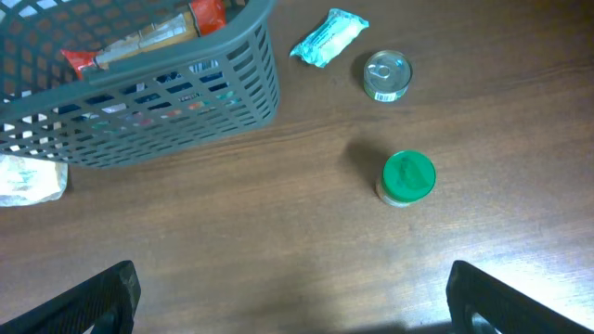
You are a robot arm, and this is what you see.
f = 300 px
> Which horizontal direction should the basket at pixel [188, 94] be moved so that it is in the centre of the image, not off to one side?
right
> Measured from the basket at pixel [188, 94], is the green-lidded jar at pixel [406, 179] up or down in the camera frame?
down
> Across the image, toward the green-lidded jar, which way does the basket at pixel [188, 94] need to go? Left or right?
right
